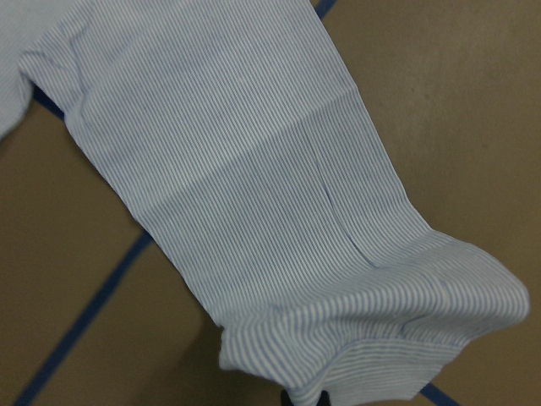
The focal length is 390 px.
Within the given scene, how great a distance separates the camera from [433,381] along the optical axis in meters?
0.27

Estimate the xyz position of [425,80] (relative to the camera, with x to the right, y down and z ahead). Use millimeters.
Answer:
(113, -89, 287)

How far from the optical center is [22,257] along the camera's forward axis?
27.0 centimetres

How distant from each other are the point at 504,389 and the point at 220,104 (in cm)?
28.2

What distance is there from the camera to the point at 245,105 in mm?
279

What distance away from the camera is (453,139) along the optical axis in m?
0.28

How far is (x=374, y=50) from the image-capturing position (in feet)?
0.94

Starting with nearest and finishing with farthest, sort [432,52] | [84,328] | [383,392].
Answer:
[383,392] < [84,328] < [432,52]

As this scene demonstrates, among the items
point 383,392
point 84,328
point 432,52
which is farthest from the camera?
point 432,52

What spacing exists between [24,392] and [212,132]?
0.22 m

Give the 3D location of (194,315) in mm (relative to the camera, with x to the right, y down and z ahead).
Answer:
(-53, 78, 270)

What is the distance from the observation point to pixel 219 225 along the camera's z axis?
0.27 meters

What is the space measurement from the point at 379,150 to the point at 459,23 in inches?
4.57

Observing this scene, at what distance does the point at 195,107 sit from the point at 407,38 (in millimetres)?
164

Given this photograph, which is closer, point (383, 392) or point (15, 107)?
point (383, 392)

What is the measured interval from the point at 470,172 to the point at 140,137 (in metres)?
0.24

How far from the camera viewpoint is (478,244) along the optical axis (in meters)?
0.28

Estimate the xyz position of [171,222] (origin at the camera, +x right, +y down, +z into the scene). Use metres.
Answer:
(-0.070, 0.015, 0.273)

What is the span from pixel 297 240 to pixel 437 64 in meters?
0.17

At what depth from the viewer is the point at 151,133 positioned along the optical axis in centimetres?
27.7

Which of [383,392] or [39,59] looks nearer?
[383,392]

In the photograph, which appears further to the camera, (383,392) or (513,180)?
(513,180)

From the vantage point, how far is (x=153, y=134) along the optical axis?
277mm
